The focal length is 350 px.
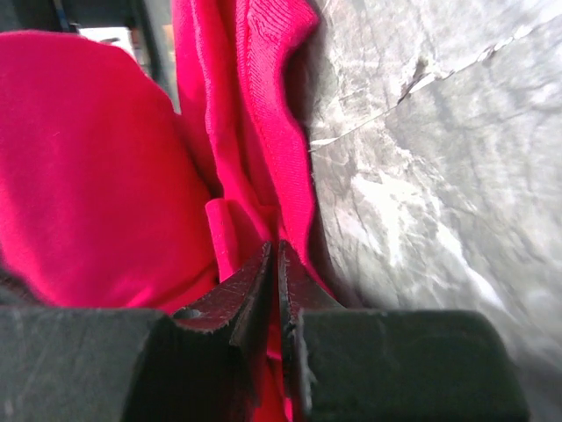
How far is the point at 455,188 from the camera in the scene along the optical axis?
6.6cm

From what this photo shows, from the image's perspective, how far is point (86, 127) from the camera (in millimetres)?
134

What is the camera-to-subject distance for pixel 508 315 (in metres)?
0.062

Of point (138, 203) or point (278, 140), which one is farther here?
point (138, 203)

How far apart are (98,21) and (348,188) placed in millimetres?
415

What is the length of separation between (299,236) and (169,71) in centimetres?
27.8

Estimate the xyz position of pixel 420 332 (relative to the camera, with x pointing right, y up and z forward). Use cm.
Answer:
(1.3, -1.2, 3.3)

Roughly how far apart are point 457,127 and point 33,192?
5.51 inches

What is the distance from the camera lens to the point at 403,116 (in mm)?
73

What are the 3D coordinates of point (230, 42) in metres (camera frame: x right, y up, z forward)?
(-0.020, 0.059, 0.121)

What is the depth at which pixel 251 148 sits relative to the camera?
0.128m

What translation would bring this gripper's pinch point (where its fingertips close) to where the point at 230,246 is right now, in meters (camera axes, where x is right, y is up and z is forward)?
(-0.017, 0.004, -0.017)

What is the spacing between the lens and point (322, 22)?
90 millimetres

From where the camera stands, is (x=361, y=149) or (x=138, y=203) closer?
(x=361, y=149)

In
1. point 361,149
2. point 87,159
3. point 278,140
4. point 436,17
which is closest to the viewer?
point 436,17

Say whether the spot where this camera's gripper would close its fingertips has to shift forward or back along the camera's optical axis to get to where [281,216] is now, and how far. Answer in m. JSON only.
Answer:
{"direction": "back", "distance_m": 0.019}

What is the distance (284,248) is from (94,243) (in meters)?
0.075

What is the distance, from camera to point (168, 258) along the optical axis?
14.4 cm

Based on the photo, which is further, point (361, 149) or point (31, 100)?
point (31, 100)

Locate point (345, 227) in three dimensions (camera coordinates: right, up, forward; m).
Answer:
(0.017, -0.006, 0.105)

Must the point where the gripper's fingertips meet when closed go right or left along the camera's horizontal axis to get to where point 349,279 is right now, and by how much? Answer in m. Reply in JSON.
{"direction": "right", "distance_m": 0.025}

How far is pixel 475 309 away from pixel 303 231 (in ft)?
0.201

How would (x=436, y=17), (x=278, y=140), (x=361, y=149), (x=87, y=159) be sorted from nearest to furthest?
(x=436, y=17), (x=361, y=149), (x=278, y=140), (x=87, y=159)

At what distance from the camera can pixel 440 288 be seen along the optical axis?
7.5cm

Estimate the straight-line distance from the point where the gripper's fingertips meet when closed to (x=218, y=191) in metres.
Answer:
0.040

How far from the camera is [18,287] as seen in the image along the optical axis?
129 millimetres

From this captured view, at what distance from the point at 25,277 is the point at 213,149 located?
0.087m
